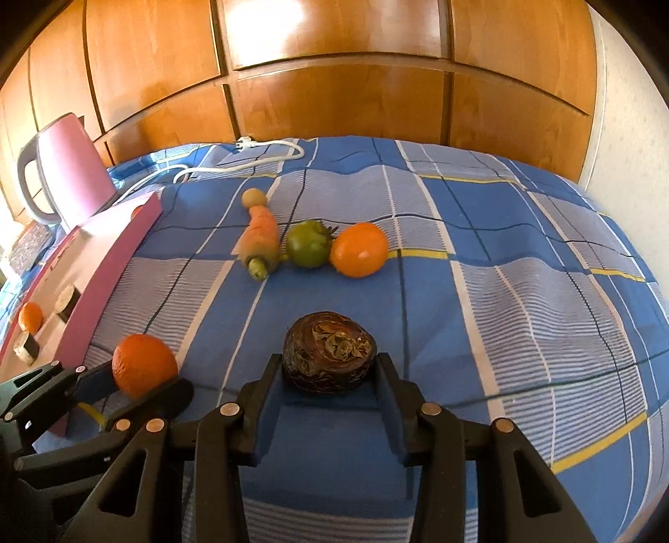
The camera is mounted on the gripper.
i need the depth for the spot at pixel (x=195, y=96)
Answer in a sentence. It's about 34 cm away.
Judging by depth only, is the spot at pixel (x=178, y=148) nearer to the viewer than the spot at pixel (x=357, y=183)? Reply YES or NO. NO
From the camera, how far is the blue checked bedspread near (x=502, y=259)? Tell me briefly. Approximately 17 cm.
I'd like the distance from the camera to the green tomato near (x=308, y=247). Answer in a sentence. I'd estimate 16 cm.
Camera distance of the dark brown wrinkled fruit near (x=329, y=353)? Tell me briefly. 10 cm.
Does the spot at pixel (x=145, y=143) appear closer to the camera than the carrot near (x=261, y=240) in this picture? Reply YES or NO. NO
